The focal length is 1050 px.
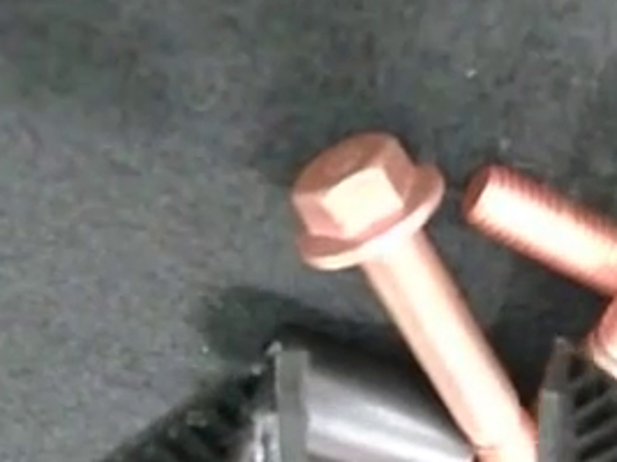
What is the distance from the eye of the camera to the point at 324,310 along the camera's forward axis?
154mm

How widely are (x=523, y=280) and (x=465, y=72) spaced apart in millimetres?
38

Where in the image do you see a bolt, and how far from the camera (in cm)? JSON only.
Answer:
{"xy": [421, 329], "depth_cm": 14.0}

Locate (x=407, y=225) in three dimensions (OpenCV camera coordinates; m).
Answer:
(0.012, -0.001, 0.128)

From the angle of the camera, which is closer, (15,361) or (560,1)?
(560,1)

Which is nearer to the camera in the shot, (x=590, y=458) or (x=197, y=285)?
(x=590, y=458)

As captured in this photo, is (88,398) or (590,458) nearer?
(590,458)

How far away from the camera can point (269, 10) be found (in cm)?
12.2

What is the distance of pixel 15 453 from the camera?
0.622ft

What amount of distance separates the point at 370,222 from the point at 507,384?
0.038 metres

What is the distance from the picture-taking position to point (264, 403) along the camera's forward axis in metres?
0.124

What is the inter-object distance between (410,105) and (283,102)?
0.016 meters

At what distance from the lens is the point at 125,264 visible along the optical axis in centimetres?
15.2

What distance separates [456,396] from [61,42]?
7.1cm

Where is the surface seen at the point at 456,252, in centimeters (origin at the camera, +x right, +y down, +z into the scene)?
(2.1, 0.3, 14.7)

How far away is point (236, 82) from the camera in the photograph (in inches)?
5.07

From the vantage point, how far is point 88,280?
0.156 meters

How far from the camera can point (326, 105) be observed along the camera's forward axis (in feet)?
0.424
